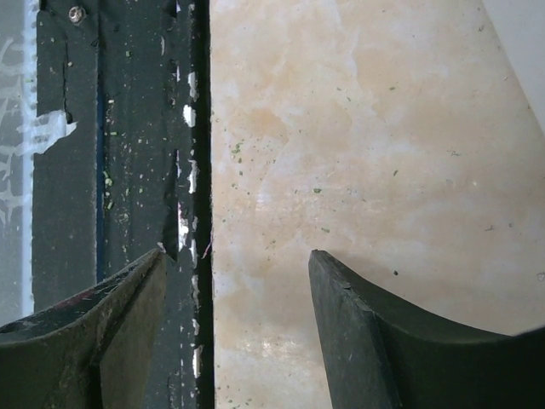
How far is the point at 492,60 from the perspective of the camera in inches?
5.58

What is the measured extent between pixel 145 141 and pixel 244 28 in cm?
7.7

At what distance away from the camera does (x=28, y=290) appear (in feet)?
0.705

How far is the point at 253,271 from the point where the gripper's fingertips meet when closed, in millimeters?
26

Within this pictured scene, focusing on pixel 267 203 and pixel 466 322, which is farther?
pixel 267 203

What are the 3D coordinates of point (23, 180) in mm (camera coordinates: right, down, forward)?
(-156, -15, 219)

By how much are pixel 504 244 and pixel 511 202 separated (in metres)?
0.015

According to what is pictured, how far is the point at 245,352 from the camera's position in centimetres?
17.2

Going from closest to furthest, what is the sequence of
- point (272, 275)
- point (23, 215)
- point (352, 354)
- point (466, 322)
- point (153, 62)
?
point (352, 354) < point (466, 322) < point (272, 275) < point (153, 62) < point (23, 215)

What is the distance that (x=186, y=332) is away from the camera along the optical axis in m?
0.181

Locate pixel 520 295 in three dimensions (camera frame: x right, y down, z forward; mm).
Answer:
(89, 32, 136)

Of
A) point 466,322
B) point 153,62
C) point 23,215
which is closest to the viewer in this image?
point 466,322

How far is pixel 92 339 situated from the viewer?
7.5 cm

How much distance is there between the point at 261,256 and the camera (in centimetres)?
17.1

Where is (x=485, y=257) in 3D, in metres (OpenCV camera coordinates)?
(0.078, 0.020, 0.140)

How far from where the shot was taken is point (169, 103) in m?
0.190

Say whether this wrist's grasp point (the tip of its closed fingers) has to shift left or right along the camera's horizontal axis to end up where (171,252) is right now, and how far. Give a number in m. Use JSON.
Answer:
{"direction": "left", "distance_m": 0.038}

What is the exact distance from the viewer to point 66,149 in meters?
0.208

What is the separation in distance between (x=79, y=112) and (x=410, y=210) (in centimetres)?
18.4

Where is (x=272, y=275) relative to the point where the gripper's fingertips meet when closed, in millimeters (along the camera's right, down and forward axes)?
(14, 11, 21)

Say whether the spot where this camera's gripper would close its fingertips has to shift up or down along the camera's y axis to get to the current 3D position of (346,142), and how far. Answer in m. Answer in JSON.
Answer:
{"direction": "up", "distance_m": 0.048}

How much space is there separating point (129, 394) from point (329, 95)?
13.6cm

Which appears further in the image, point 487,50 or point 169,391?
point 169,391

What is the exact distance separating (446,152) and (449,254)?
0.129 feet

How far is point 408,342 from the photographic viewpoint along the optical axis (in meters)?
0.065

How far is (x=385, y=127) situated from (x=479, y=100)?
0.035 m

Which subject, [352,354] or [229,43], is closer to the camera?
[352,354]
